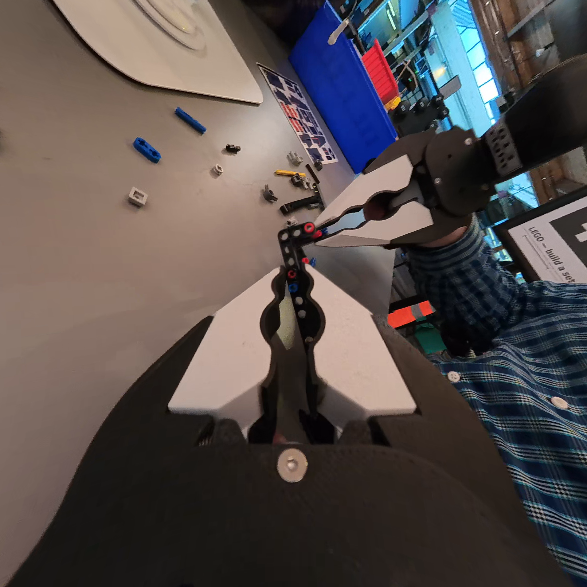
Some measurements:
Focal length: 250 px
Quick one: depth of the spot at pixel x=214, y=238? 17.6 cm
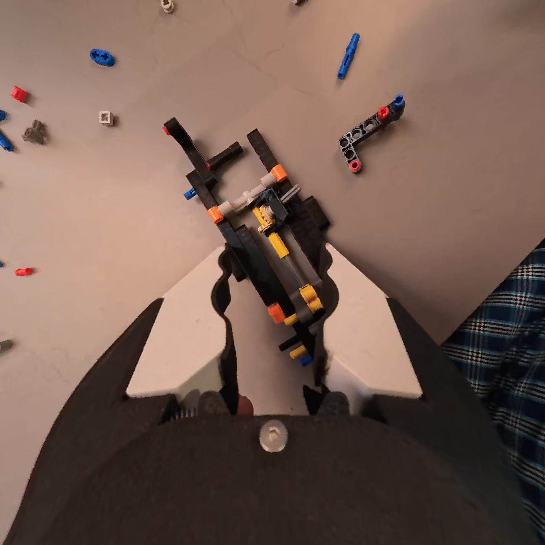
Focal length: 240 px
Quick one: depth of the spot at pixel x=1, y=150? 18.3 cm
